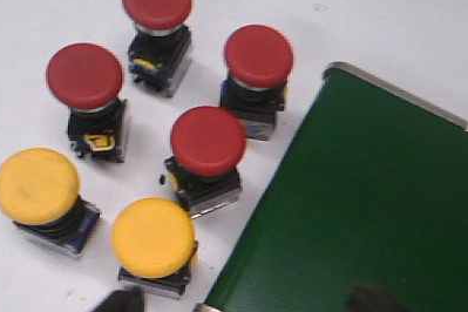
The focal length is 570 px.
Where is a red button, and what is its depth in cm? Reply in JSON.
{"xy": [208, 140], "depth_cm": 28.4}
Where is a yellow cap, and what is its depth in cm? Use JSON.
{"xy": [36, 184], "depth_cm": 26.7}
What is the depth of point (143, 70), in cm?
34.9
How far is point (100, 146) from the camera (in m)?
0.320
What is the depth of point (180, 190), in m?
0.312
